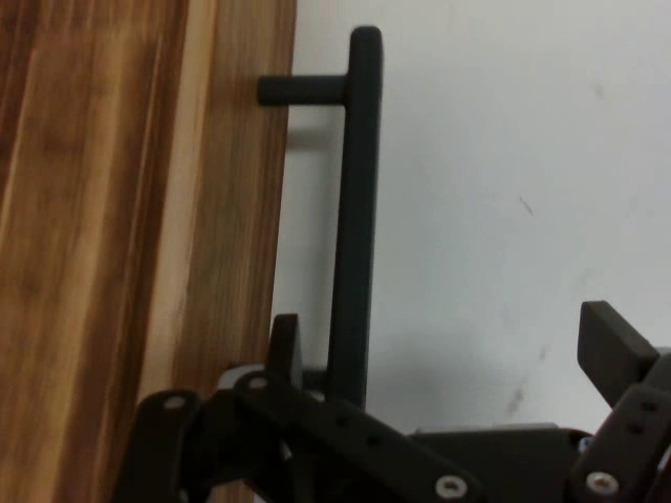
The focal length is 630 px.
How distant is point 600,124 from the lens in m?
0.312

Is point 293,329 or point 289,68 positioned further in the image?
point 289,68

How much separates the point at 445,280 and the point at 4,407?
19.3cm

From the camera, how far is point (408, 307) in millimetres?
304

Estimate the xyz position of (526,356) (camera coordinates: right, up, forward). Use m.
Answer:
(0.086, -0.048, 0.289)

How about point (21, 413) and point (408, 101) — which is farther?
point (408, 101)

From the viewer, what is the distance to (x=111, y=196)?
19.6cm

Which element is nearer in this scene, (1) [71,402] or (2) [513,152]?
(1) [71,402]

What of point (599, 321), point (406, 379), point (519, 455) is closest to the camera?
point (519, 455)

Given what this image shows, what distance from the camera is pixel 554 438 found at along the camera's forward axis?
114 mm

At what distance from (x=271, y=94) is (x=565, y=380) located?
180mm

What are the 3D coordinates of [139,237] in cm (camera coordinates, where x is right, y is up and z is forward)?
(-5.9, 0.4, 19.0)

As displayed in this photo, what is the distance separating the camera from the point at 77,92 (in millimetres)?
209

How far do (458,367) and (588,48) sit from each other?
174 mm

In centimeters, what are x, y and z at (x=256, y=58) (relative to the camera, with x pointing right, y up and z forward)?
(-3.4, 8.2, 27.0)

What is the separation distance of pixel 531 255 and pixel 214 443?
212 mm

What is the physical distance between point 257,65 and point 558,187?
0.153 m

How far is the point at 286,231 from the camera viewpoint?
0.325 metres

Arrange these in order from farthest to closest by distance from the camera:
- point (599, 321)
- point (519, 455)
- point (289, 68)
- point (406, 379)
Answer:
point (289, 68), point (406, 379), point (599, 321), point (519, 455)

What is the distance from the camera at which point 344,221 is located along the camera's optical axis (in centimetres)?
25.4

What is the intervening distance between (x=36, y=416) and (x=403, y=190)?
199mm

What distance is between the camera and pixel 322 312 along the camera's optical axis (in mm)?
311

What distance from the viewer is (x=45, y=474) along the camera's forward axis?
0.175m
